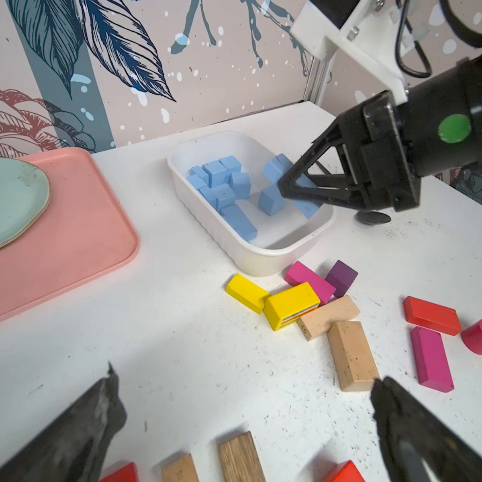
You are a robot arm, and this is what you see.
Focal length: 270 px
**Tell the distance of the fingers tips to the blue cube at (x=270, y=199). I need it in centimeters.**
34.4

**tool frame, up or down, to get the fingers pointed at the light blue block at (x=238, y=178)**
down

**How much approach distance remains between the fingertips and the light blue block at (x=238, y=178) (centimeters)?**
37.3

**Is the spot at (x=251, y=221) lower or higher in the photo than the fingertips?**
Higher

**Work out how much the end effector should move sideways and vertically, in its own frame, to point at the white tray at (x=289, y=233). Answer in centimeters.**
right: 7.1, down: 9.9

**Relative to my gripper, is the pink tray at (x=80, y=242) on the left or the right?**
left

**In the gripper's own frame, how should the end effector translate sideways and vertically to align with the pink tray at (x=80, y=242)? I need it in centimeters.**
left: 21.3, down: 8.0

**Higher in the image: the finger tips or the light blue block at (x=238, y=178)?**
The light blue block at (x=238, y=178)

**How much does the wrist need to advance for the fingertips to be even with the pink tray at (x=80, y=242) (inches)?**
9.9

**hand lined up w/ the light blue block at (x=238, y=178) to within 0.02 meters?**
No

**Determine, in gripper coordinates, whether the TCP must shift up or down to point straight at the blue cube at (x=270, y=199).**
down

